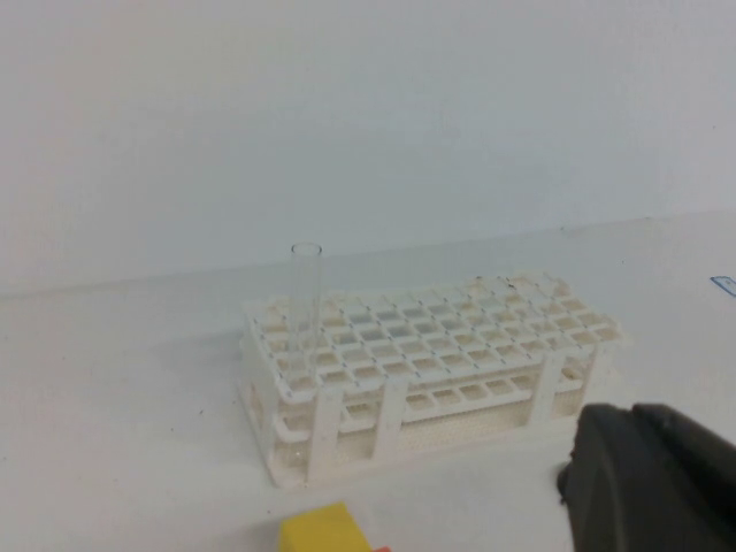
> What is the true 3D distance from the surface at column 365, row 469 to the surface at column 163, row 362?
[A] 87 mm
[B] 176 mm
B
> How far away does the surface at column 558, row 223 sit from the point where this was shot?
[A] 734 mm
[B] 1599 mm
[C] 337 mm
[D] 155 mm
A
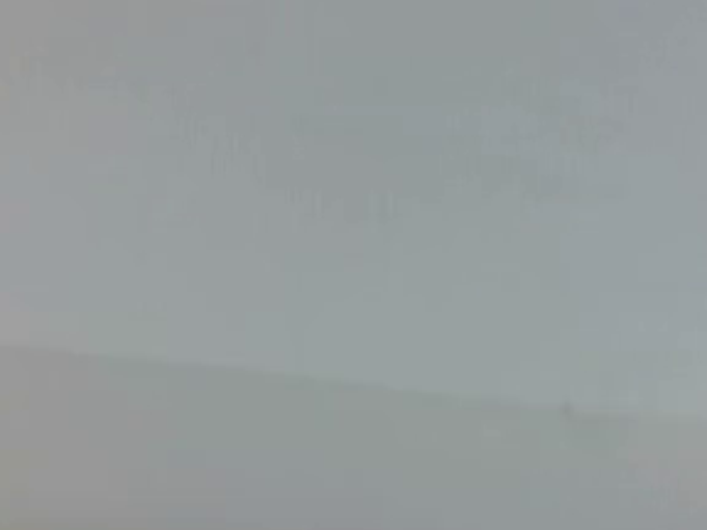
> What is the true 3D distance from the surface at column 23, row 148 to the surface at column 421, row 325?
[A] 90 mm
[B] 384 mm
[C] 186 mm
C
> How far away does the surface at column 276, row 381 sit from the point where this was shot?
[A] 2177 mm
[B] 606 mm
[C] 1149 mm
B
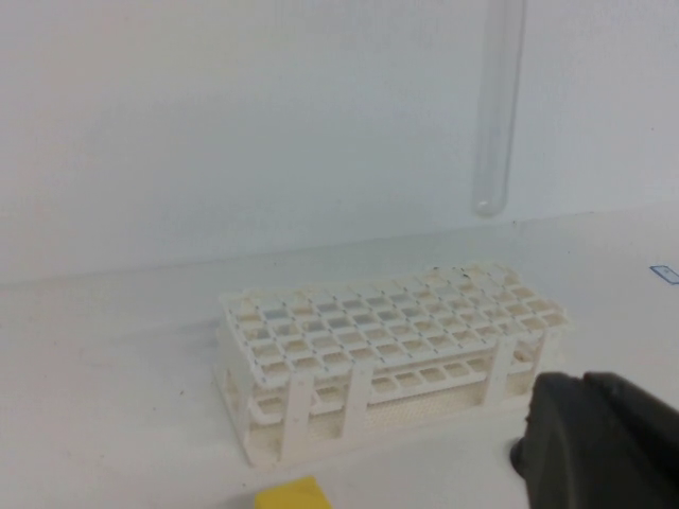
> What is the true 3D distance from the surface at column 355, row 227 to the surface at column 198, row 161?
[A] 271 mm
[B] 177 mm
B
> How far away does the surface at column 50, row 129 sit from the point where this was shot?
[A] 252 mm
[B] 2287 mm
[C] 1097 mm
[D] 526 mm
D
